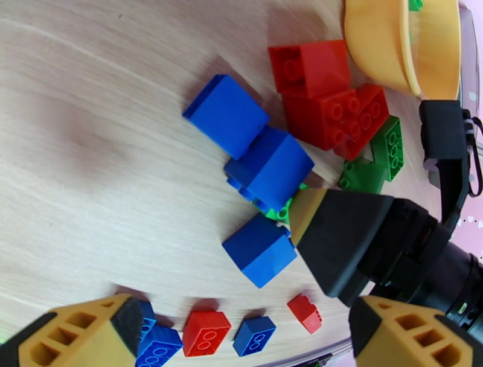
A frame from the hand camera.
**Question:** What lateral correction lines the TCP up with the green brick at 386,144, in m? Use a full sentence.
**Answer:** The lateral shift required before the jaws line up with the green brick at 386,144 is 0.131 m right.

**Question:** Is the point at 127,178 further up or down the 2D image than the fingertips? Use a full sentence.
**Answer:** In the 2D image, the point at 127,178 appears further up.

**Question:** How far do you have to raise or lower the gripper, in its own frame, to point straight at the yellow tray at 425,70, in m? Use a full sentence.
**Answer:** The up/down offset of the yellow tray at 425,70 from the tool axis, in the end effector's frame, is 0.110 m up.

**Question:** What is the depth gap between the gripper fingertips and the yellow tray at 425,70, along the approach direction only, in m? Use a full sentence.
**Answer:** Ignoring sideways offset, the yellow tray at 425,70 is ahead of the fingertips along the tool axis by 0.183 m.

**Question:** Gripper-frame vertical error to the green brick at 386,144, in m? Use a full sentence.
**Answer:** The TCP, moving up or down in the gripper's own frame to center on the green brick at 386,144, needs to go 0.027 m up.

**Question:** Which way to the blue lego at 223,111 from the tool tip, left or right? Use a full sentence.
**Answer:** Relative to my fingers, the blue lego at 223,111 is on my left.

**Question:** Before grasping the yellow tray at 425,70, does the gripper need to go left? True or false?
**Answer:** false

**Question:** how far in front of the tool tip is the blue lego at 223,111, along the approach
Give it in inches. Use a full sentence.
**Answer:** The forward distance from the fingertips along the gripper's axis to the blue lego at 223,111 is 2.9 in.

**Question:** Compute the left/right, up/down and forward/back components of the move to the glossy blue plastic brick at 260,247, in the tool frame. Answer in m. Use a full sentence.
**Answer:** The hand-frame displacement from the fingertips to the glossy blue plastic brick at 260,247 is 0.009 m right, 0.025 m down and 0.070 m forward.

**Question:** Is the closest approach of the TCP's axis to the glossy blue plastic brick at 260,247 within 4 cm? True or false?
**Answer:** true

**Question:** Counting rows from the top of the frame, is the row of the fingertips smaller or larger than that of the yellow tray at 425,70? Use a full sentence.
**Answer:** The row number is larger for the fingertips.

